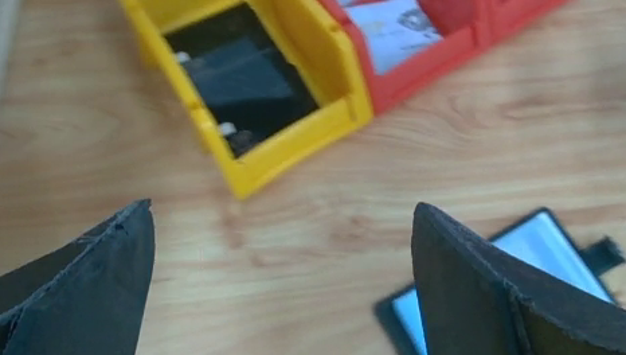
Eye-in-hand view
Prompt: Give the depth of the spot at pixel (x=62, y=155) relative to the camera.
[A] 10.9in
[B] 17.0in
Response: B

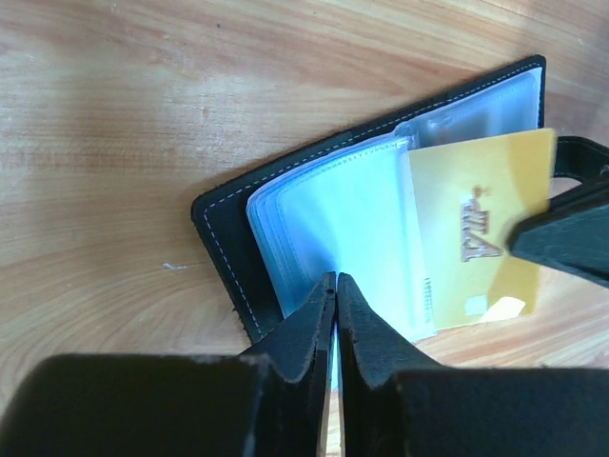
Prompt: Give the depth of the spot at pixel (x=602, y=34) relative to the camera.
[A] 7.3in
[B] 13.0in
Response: A

